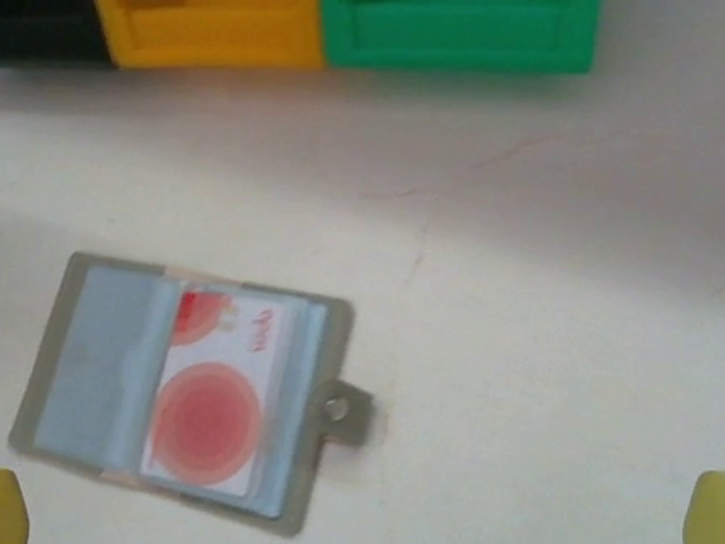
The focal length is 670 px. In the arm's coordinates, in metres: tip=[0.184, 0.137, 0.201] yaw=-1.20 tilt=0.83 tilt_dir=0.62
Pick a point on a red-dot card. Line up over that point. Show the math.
Red-dot card: pixel (212, 416)
Going straight down, the gripper lands at: (477, 500)
Error right in the image: about -0.114 m
Error up in the image: about 0.035 m
Image right, in the arm's axes = (cos(yaw), sin(yaw)) = (cos(-1.20), sin(-1.20)) = (0.362, -0.932)
Image up, in the arm's axes = (-sin(yaw), cos(yaw)) = (0.932, 0.362)
Move = error right * image right + error up * image up = -0.114 * (0.362, -0.932) + 0.035 * (0.932, 0.362) = (-0.009, 0.119) m
New position = tip + move = (0.184, 0.137) + (-0.009, 0.119) = (0.175, 0.256) m
Length of the move = sqrt((-0.009)^2 + 0.119^2) = 0.119 m
Lined up to begin with (within 0.02 m)? 0.119 >= 0.02, so no
